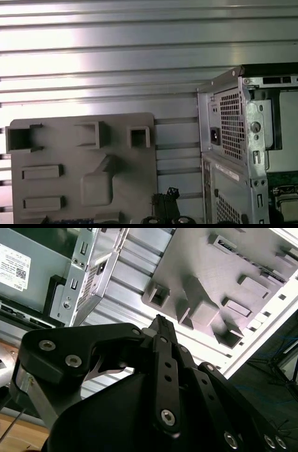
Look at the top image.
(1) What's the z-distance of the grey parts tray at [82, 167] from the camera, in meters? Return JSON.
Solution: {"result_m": 0.365}
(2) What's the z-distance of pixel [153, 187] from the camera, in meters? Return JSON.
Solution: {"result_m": 0.372}
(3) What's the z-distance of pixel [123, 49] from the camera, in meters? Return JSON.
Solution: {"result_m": 0.380}
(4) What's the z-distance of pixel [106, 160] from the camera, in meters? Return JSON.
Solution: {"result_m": 0.316}
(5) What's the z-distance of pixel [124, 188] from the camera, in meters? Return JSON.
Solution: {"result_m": 0.368}
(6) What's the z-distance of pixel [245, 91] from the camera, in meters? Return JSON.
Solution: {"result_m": 0.216}
